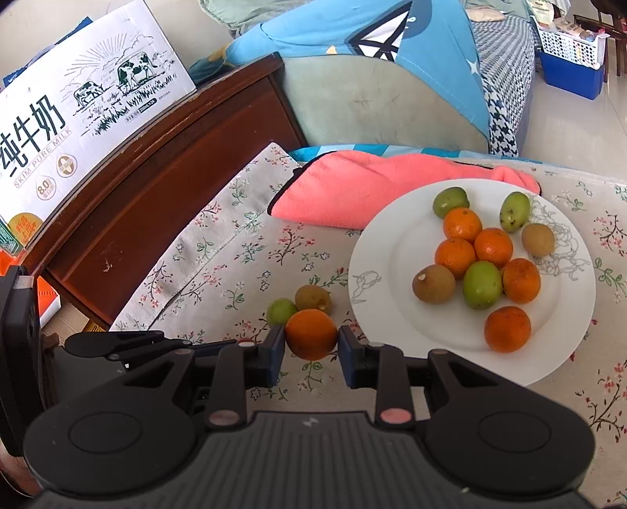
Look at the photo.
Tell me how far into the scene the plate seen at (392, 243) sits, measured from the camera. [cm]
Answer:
24.8 cm
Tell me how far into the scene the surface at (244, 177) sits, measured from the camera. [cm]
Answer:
40.9 cm
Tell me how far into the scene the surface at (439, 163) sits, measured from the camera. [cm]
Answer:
28.3 cm
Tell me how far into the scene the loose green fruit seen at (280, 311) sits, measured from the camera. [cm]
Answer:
23.0 cm
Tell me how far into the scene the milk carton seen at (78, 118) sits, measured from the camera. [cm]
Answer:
26.1 cm
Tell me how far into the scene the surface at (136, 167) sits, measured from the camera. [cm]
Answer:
29.9 cm
